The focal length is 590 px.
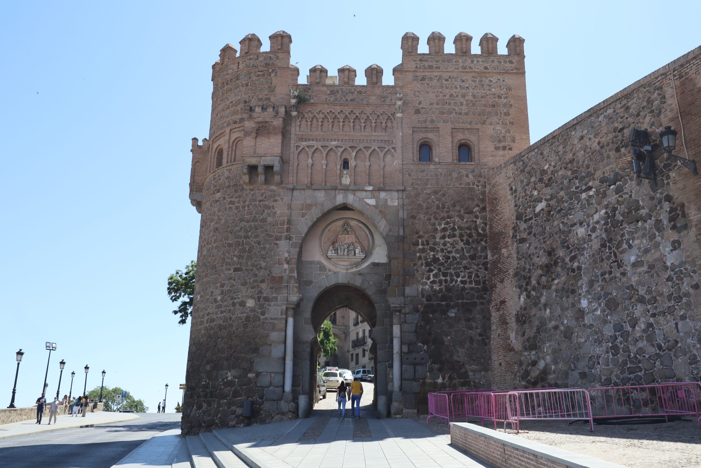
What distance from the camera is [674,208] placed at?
1042cm

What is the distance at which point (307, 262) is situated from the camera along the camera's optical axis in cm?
1591

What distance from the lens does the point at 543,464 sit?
548 cm

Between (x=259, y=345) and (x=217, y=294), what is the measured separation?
188 centimetres

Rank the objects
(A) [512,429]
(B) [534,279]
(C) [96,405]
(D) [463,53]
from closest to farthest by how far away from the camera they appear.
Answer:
(A) [512,429] → (B) [534,279] → (D) [463,53] → (C) [96,405]

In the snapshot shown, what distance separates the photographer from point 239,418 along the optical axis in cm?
1441

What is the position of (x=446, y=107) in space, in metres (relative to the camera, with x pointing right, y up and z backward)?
(2.79, 3.68, -17.14)

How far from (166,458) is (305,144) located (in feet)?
30.7

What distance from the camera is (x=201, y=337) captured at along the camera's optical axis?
15680 mm

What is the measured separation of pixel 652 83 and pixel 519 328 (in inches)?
242

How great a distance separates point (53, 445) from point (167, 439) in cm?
248

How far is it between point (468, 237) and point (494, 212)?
3.17 feet

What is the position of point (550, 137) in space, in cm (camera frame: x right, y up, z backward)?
(475, 229, -1398)

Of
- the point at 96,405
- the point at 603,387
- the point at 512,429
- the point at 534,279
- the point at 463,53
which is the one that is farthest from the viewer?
the point at 96,405

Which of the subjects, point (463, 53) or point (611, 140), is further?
point (463, 53)

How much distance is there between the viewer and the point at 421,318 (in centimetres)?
1519

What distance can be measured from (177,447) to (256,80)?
1038cm

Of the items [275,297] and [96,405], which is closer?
[275,297]

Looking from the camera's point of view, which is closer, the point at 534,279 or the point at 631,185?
the point at 631,185

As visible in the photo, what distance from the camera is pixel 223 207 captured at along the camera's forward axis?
16.4 metres

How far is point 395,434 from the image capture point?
34.6 ft

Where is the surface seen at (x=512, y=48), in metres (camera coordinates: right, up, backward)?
(4.88, 5.60, -17.73)

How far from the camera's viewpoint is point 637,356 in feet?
35.1
